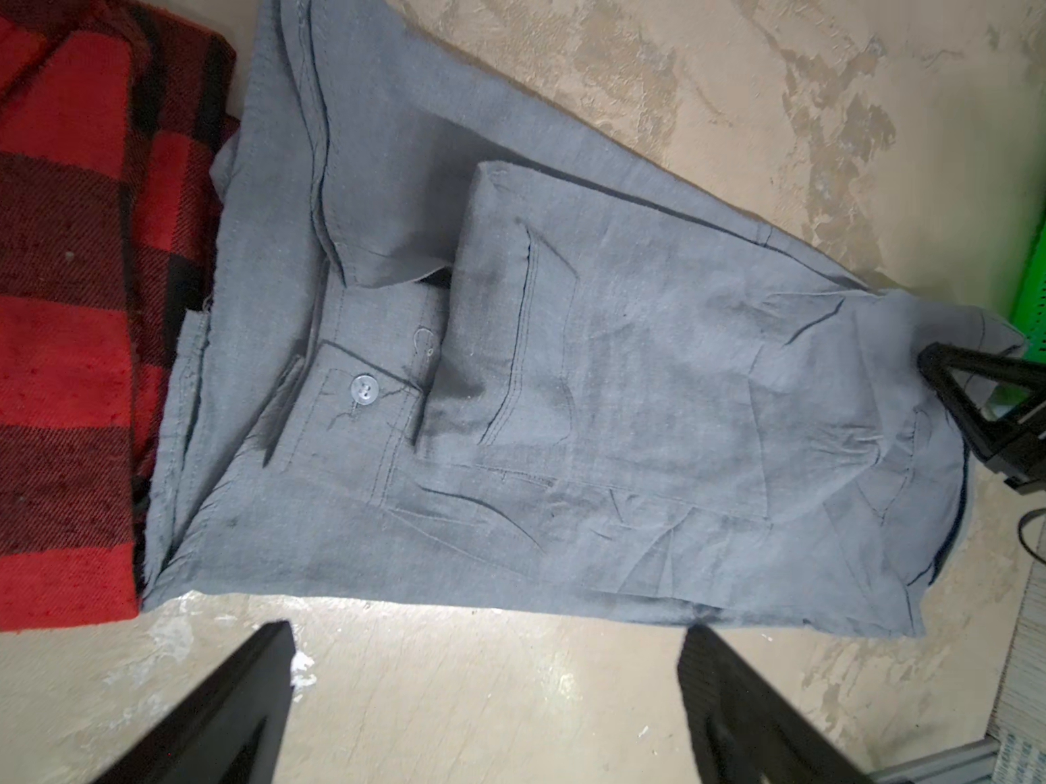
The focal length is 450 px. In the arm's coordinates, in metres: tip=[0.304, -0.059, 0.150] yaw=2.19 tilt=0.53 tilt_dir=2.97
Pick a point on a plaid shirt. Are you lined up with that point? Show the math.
Plaid shirt: pixel (45, 113)
Where the gripper would land: (379, 489)
Gap right in the picture ≈ -0.096 m
Gap up in the picture ≈ 0.121 m
Picture right, in the arm's axes = (cos(yaw), sin(yaw)) = (cos(2.19), sin(2.19)) = (-0.580, 0.814)
Picture up, in the arm's axes = (-sin(yaw), cos(yaw)) = (-0.814, -0.580)
Move = gap right × picture right + gap up × picture up = -0.096 × (-0.580, 0.814) + 0.121 × (-0.814, -0.580) = (-0.043, -0.148) m
New position = tip + move = (0.304, -0.059) + (-0.043, -0.148) = (0.261, -0.207) m
Length of the move = √((-0.043)² + (-0.148)²) = 0.154 m
Lined up (within 0.02 m)? 0.154 ≥ 0.02, so no
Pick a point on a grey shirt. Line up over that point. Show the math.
Grey shirt: pixel (643, 428)
Where the gripper would land: (379, 489)
Gap right in the picture ≈ 0.159 m
Gap up in the picture ≈ 0.012 m
Picture right, in the arm's axes = (cos(yaw), sin(yaw)) = (cos(2.19), sin(2.19)) = (-0.580, 0.814)
Picture up, in the arm's axes = (-sin(yaw), cos(yaw)) = (-0.814, -0.580)
Move = gap right × picture right + gap up × picture up = 0.159 × (-0.580, 0.814) + 0.012 × (-0.814, -0.580) = (-0.102, 0.122) m
New position = tip + move = (0.304, -0.059) + (-0.102, 0.122) = (0.202, 0.063) m
Length of the move = √((-0.102)² + 0.122²) = 0.159 m
Already lined up (within 0.02 m)? 0.159 ≥ 0.02, so no
